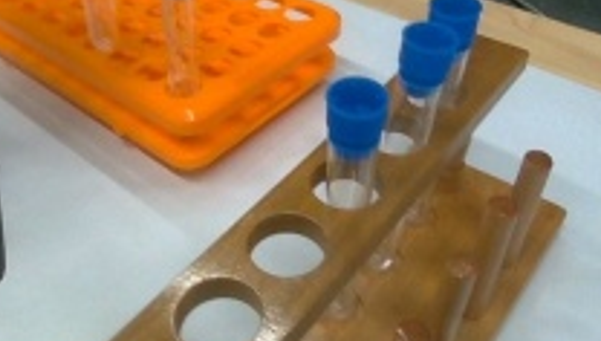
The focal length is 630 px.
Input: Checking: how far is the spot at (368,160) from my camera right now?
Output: It's about 17.4 cm away.
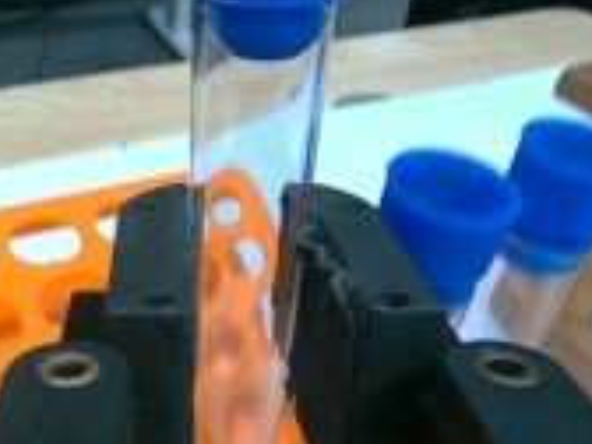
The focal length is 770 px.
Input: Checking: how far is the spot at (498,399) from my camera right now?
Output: It's about 7.0 cm away.
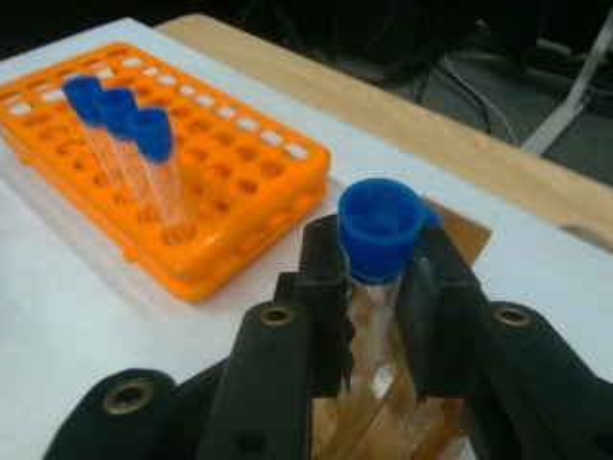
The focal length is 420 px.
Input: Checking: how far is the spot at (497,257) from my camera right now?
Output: It's about 26.5 cm away.
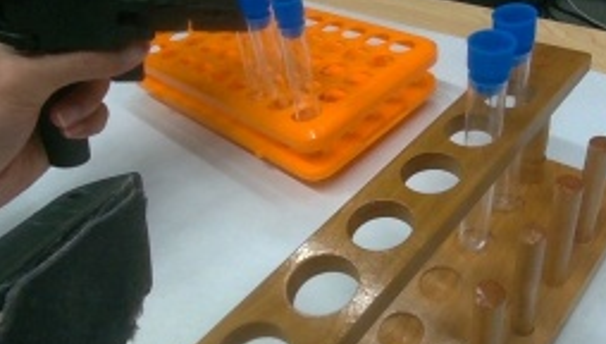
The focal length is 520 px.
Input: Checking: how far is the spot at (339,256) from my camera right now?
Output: It's about 16.8 cm away.
